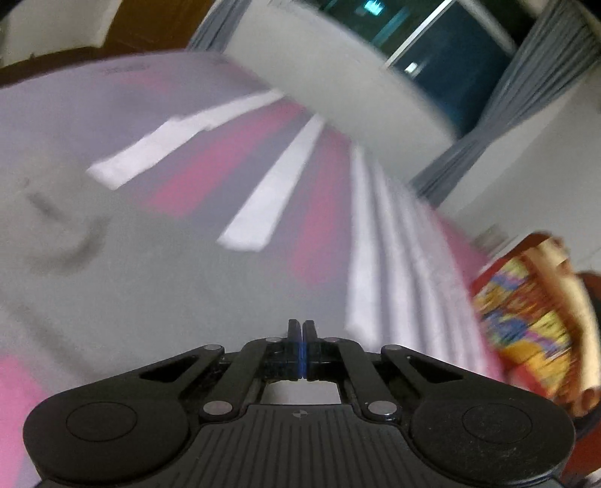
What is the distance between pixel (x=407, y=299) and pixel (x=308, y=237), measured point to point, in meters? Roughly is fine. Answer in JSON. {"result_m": 0.24}
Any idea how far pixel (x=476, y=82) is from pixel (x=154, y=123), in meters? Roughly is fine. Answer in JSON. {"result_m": 2.09}
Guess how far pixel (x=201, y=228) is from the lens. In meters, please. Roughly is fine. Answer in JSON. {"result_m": 0.31}
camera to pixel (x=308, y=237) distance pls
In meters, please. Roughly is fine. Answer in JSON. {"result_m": 0.44}
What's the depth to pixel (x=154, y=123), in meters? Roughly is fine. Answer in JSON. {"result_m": 0.38}
